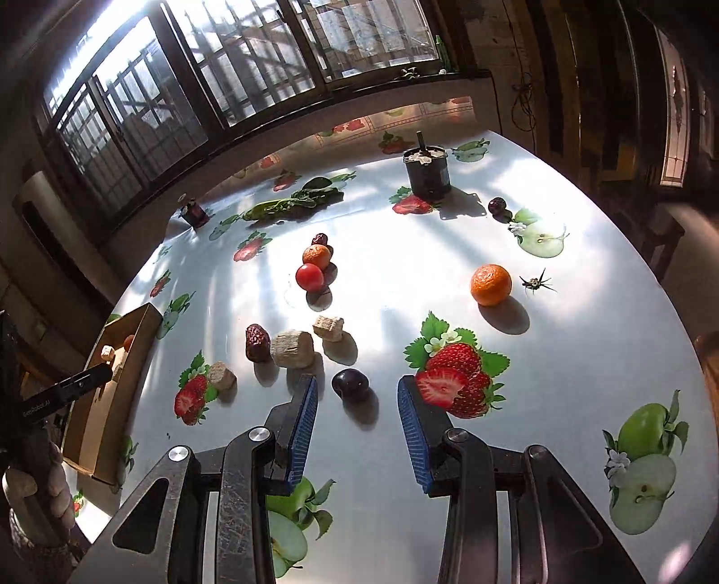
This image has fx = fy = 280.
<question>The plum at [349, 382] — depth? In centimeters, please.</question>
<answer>The camera is separated from the plum at [349, 382] by 18.9 centimeters.</answer>
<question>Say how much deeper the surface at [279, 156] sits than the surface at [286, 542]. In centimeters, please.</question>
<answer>The depth of the surface at [279, 156] exceeds that of the surface at [286, 542] by 44.8 centimeters.</answer>
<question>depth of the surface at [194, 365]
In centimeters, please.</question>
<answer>The z-distance from the camera to the surface at [194, 365] is 28.2 centimeters.</answer>
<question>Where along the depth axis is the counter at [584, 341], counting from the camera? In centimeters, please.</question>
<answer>From the lens, the counter at [584, 341] is about 15.7 centimeters away.</answer>
